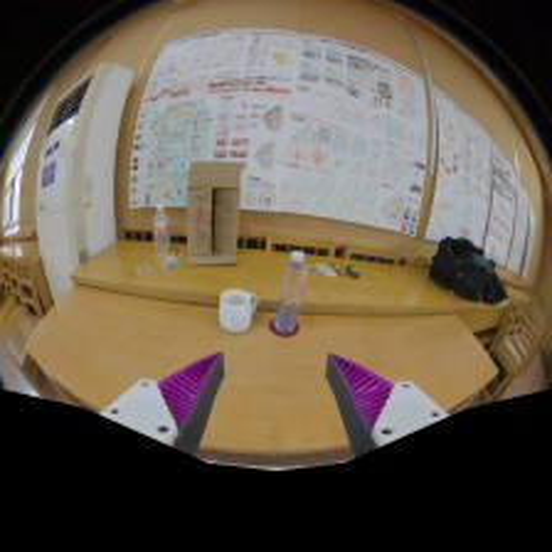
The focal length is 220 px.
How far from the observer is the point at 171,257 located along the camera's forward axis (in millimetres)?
868

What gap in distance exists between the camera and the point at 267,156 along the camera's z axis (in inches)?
35.76

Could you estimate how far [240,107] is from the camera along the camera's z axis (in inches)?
31.01

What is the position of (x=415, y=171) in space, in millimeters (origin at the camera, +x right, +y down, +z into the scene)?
(795, -595, 931)

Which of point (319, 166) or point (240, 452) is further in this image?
point (319, 166)

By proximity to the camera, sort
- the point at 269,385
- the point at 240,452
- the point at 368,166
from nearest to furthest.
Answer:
1. the point at 240,452
2. the point at 269,385
3. the point at 368,166

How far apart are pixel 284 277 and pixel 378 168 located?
853 millimetres

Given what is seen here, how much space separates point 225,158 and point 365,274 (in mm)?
865

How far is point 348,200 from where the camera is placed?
1.012 metres

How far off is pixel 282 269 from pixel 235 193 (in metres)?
0.374

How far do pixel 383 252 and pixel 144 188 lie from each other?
139.4 cm

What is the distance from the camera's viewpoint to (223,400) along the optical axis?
1.261ft

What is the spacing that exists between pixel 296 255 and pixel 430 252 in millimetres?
1176

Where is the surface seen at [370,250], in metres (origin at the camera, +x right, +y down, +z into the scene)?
(0.537, -0.143, 1.139)

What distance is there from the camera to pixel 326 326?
658mm

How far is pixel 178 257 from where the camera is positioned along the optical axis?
0.873 metres

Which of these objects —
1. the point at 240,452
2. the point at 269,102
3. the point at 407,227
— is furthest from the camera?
the point at 407,227

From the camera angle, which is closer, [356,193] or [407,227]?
[356,193]

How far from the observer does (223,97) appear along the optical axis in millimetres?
753

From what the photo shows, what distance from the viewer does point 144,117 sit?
73.8 cm

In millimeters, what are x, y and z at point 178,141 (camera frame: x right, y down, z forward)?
(-489, -669, 843)

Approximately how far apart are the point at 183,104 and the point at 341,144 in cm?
83.4

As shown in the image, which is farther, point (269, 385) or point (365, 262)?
point (365, 262)
